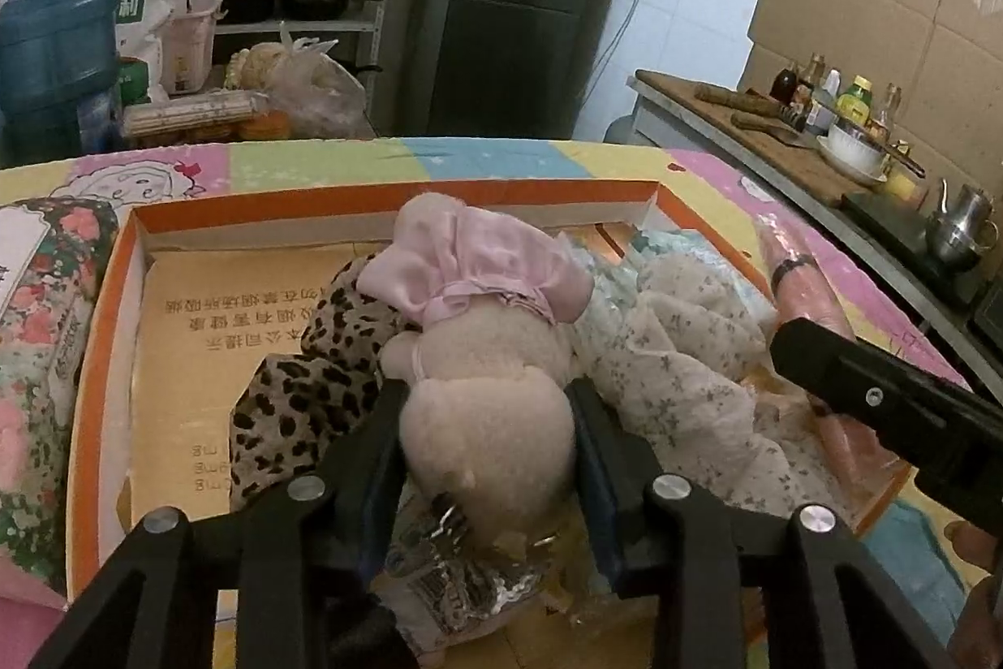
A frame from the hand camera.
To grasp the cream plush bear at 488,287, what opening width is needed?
Something like 4.2 centimeters.

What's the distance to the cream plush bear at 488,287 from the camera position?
About 11.3 centimeters from the camera.

